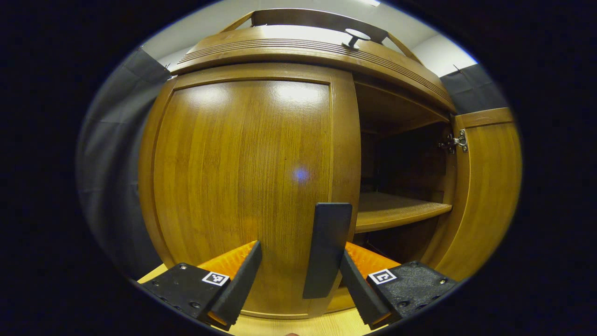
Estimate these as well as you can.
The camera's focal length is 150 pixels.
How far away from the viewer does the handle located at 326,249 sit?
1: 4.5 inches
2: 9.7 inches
1
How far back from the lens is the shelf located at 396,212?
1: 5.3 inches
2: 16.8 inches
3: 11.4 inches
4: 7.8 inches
4
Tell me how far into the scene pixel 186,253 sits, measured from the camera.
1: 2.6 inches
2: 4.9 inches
2
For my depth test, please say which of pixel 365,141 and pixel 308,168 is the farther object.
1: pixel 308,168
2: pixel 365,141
2
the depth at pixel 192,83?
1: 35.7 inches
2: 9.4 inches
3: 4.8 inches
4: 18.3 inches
3
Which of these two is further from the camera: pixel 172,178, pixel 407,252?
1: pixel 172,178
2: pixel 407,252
2
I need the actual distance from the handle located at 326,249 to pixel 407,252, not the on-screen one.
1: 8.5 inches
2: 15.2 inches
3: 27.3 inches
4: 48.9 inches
2
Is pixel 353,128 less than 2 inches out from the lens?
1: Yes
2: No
2
